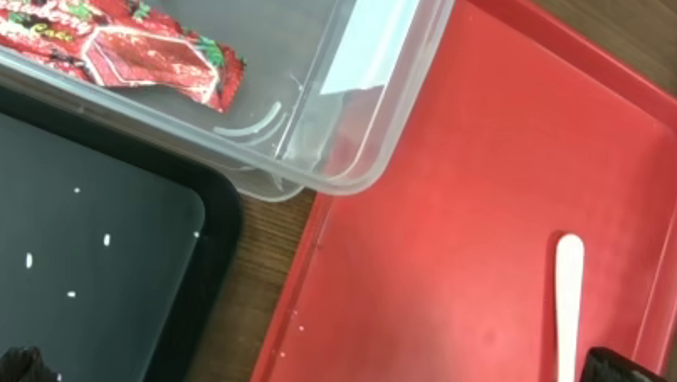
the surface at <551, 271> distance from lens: 14.7 in
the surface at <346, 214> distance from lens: 12.2 in
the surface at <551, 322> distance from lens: 14.8 in
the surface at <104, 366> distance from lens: 10.2 in
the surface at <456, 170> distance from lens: 13.3 in
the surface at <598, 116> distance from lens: 15.2 in
